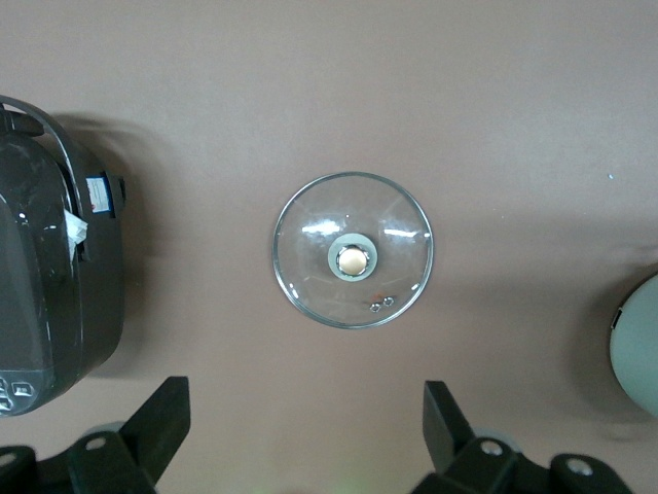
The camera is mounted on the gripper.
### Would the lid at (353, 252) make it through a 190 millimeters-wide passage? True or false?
false

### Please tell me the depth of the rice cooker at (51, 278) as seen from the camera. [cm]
45.2

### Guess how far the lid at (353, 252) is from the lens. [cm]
54.7

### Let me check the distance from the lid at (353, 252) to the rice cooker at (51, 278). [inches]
14.3

